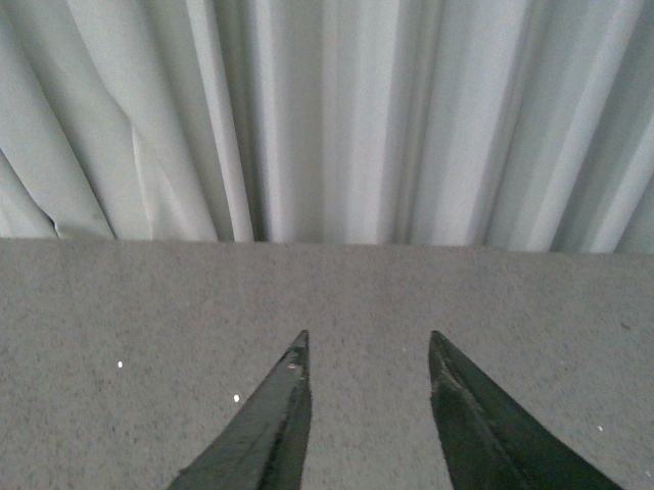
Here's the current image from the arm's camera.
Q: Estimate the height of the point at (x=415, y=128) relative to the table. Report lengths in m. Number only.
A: 0.162
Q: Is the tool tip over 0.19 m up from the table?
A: yes
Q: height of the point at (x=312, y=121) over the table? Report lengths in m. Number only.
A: 0.172
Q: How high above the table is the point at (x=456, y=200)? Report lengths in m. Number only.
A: 0.070
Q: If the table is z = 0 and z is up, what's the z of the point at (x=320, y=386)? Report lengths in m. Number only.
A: 0.000
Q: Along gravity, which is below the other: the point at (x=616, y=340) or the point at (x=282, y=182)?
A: point at (x=616, y=340)
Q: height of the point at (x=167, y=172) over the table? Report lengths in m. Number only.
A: 0.117
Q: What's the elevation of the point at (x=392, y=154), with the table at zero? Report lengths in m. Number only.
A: 0.137
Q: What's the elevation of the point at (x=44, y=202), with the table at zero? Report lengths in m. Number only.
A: 0.075
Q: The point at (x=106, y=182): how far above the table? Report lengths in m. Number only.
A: 0.091
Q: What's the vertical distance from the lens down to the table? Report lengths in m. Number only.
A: 0.327
